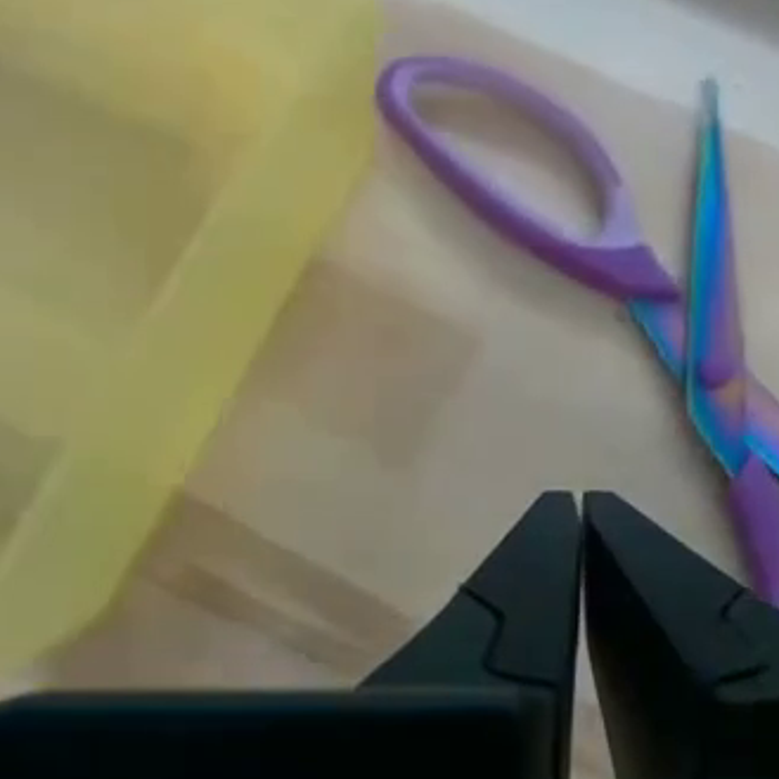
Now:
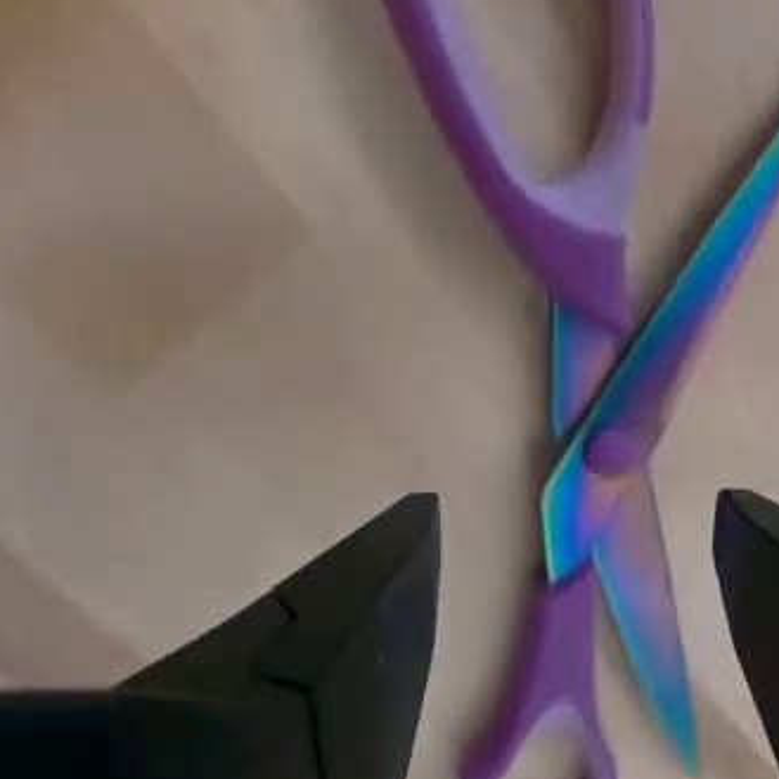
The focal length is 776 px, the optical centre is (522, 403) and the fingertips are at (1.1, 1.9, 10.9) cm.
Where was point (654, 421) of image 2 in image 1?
[734, 337]
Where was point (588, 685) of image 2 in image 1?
out of view
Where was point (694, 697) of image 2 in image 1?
out of view
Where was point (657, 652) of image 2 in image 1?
out of view
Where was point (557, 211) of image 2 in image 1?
[598, 247]
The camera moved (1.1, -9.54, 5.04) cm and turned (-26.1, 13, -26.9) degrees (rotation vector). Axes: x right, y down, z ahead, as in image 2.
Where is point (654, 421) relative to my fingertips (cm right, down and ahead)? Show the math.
Match in image 1: (734, 337)
Lens distortion: small
With the camera's turn undone = (734, 337) rotated by (26.1, -13, 26.9) degrees = (666, 41)
Disparity in y = 41 - 421 = -380 px
Pixels from centre = 41 - 403 = -362 px
Depth = (focal length * move down - pixels from centre * move ahead) / disparity = (776 * (-9.54) - (-362) * 5.04) / (-380) = (-7403.04 - (-1824.48)) / (-380) = -5578.56 / (-380) = 14.7 cm
Right of the camera = (x - centre x) * depth / focal length = (654 - 522) * 14.7 / 776 = 2.5 cm
Down from the camera = (y - centre y) * depth / focal length = (421 - 403) * 14.7 / 776 = 0.3 cm
From the fingertips = (right, down, depth) - fingertips = (2.5, 0.3, 14.7) - (1.1, 1.9, 10.9) = (1.4, -1.6, 3.8) cm
Between the fingers? no
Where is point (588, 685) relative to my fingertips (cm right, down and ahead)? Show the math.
Match in image 1: out of view, so can't triangulate
Depth ~ 16.6 cm
Right of the camera = (x - centre x) * depth / focal length = (588 - 522) * 16.6 / 776 = 1.4 cm
Down from the camera = (y - centre y) * depth / focal length = (685 - 403) * 16.6 / 776 = 6.0 cm
From the fingertips = (right, down, depth) - fingertips = (1.4, 6.0, 16.6) - (1.1, 1.9, 10.9) = (0.3, 4.1, 5.7) cm
Between the fingers? no
